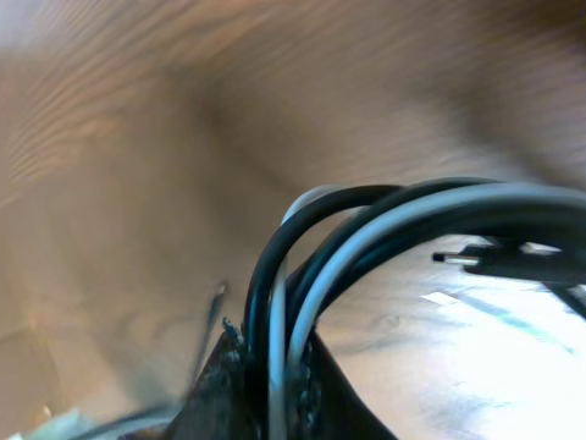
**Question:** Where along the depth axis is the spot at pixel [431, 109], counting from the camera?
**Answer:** around 16.5 centimeters

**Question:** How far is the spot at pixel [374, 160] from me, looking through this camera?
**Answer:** around 18.7 centimeters

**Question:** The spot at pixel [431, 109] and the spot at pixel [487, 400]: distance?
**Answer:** around 13.4 centimeters

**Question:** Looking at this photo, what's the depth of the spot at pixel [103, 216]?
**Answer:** around 40.3 centimeters

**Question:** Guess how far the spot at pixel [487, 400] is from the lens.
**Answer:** around 18.9 centimeters

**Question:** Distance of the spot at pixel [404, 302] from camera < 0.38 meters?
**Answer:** yes

